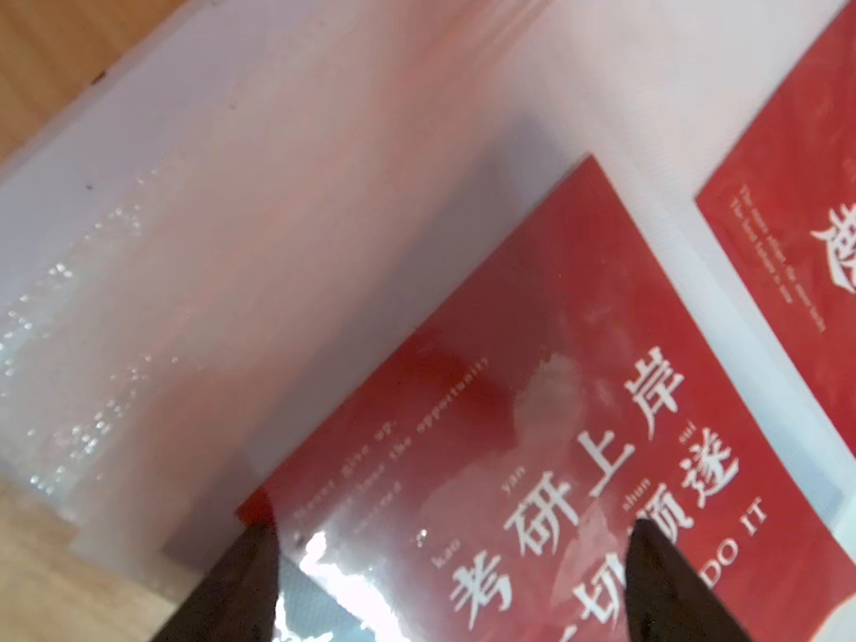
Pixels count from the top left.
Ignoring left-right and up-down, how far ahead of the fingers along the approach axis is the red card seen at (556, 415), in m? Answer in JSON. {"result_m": 0.033}
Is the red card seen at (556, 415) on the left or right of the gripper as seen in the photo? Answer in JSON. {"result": "right"}
